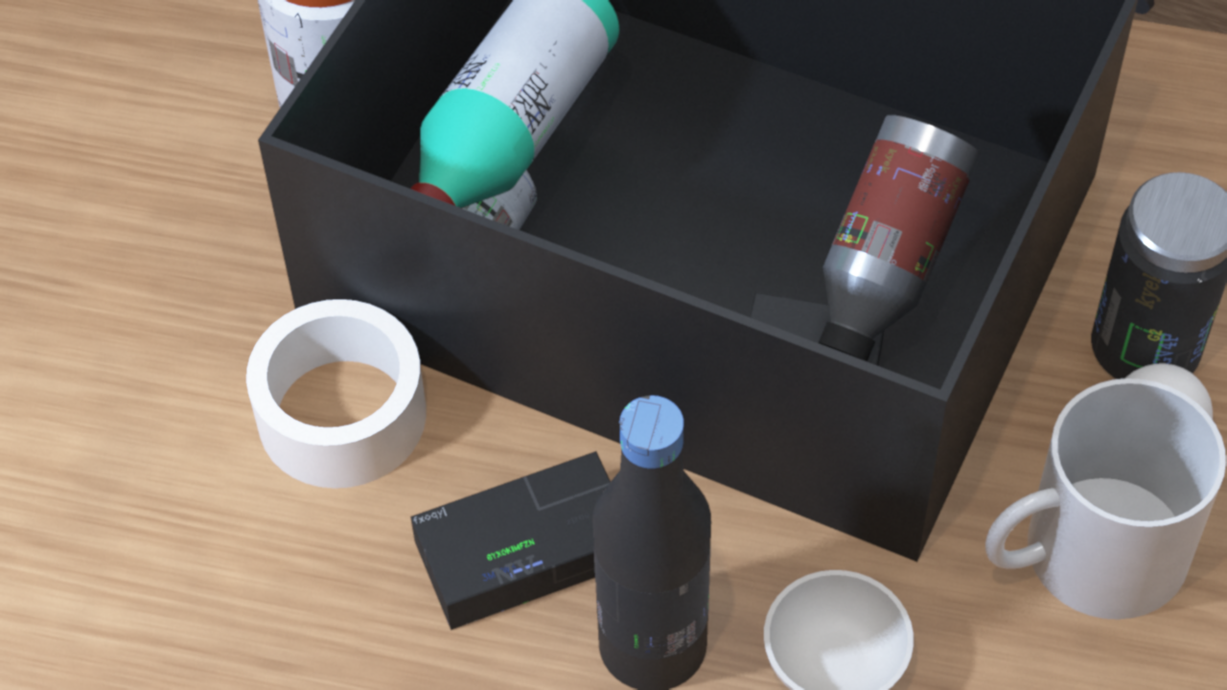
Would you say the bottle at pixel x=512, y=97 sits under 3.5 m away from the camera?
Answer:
yes
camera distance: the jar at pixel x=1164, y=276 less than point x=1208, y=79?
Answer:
yes
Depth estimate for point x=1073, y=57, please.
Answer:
It's about 1.45 m away.
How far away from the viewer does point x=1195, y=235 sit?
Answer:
It's roughly 1.34 m from the lens.
